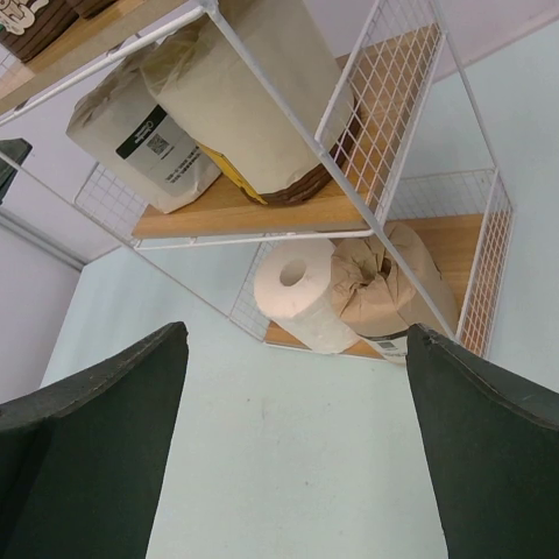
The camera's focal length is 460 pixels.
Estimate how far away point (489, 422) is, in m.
0.085
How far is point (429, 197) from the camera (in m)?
0.597
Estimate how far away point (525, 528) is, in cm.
7.3
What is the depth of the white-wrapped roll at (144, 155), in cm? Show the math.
Physical span ≈ 12.0 cm
Opposite edges: (104, 80), (174, 209)
Span in pixels = √((174 - 104)² + (209 - 80)²) = 147 px
Depth = focal length · physical span / span in pixels = 460 · 12.0 / 147 = 37.6 cm
